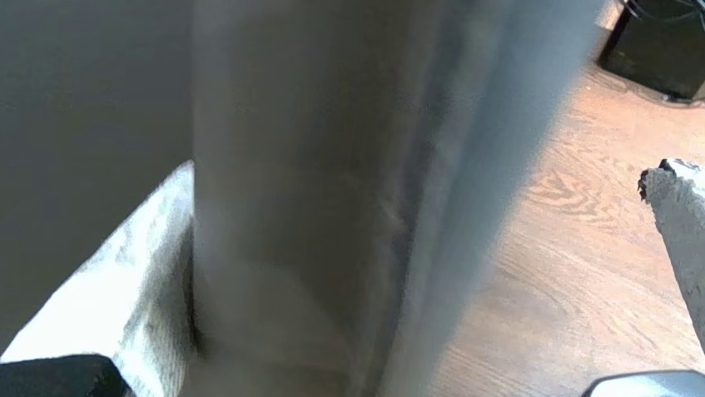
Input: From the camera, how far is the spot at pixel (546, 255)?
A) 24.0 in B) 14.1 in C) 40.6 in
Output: C
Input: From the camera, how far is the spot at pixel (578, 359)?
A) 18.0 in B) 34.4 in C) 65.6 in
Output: B
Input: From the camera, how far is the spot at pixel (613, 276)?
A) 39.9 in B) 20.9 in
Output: A
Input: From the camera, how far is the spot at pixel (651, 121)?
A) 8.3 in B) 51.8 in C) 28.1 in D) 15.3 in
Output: B
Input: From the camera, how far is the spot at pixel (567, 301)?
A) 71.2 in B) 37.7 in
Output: B
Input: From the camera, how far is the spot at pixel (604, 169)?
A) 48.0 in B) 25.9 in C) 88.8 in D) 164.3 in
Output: A
